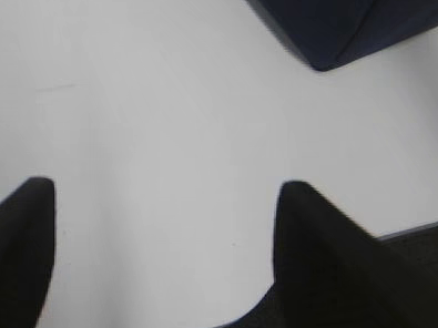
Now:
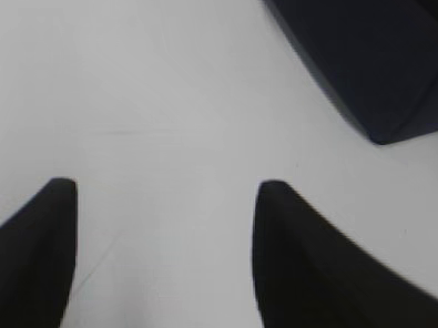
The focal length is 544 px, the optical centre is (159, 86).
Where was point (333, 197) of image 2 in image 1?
[279, 130]
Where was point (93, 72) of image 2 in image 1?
[22, 24]
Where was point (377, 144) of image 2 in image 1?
[318, 71]
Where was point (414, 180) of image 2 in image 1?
[356, 103]
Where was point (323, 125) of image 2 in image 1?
[265, 58]
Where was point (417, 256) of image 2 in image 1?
[362, 178]
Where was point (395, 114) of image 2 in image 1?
[335, 41]
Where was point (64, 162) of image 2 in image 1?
[1, 125]
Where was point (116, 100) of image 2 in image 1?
[50, 52]
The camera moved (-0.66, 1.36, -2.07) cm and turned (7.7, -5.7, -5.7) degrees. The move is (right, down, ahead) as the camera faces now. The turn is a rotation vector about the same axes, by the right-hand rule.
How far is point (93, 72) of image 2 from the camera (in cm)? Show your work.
Match in image 1: (22, 24)
Lens distortion: small
With the camera's turn undone = (22, 24) rotated by (-7.7, 5.7, 5.7) degrees = (82, 88)
Shift in y = 88 - 72 = 16 px
Pixels from centre = 88 - 86 = 2 px
Depth = (focal length * move down - pixels from centre * move ahead) / shift = (544 * 1.36 - 2 * (-2.07)) / 16 = (739.84 - (-4.14)) / 16 = 743.98 / 16 = 46.5 cm
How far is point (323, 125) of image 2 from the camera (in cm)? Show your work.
Match in image 1: (265, 58)
Lens distortion: small
With the camera's turn undone = (265, 58) rotated by (-7.7, 5.7, 5.7) degrees = (322, 145)
Shift in y = 145 - 125 = 20 px
Pixels from centre = 145 - 86 = 59 px
Depth = (focal length * move down - pixels from centre * move ahead) / shift = (544 * 1.36 - 59 * (-2.07)) / 20 = (739.84 - (-122.13)) / 20 = 861.97 / 20 = 43.1 cm
